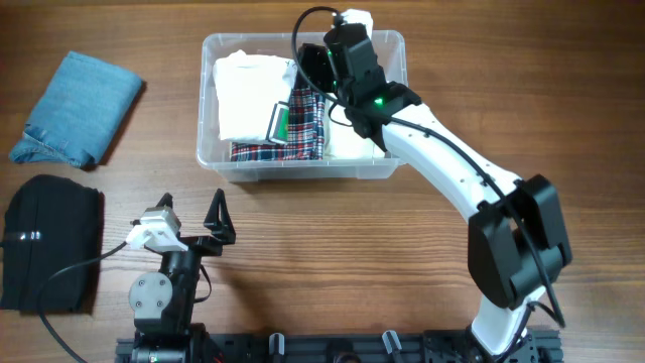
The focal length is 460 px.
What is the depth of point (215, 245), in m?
0.72
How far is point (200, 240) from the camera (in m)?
0.68
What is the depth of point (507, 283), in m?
0.47
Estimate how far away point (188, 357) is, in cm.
63.4
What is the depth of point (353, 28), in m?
0.62
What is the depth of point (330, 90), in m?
0.76
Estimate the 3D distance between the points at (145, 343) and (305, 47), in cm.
49.4
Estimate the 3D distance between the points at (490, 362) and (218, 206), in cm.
47.1
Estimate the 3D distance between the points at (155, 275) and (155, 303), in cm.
3.5
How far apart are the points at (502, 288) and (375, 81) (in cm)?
31.5
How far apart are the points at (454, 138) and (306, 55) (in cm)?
30.4
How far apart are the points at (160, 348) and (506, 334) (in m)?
0.47
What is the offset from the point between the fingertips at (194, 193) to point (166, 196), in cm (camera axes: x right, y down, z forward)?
-4.8, 0.5, 0.9
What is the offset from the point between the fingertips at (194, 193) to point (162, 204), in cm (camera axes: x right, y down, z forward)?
-5.0, 1.8, -0.3
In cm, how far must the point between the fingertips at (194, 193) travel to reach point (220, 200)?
5.7
